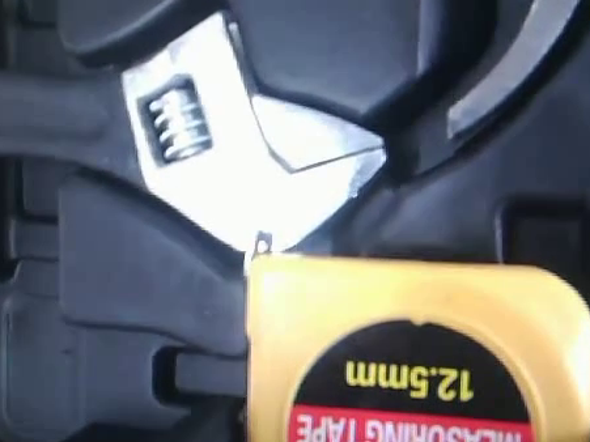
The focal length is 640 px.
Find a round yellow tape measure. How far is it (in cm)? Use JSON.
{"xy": [416, 425], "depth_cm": 9.8}
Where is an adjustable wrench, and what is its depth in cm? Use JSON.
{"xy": [233, 144], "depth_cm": 14.5}
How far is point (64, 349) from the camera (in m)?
0.184
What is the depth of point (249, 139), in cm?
14.3
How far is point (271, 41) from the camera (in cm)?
14.3
